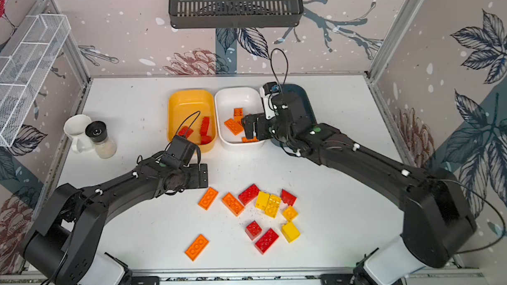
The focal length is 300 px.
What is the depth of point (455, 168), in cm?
84.1
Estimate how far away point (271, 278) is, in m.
0.780
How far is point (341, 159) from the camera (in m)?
0.567
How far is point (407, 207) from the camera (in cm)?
45.0
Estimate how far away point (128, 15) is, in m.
1.071
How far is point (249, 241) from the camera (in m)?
0.831
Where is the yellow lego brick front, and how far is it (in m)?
(290, 232), 0.827 m
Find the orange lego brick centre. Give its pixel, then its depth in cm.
(229, 200), 89.8 cm
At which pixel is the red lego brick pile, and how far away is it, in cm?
(246, 196), 89.2 cm
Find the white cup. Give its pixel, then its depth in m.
(75, 127), 0.958 m
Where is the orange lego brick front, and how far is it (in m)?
(197, 246), 0.814 m
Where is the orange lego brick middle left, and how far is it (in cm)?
(209, 196), 90.3 cm
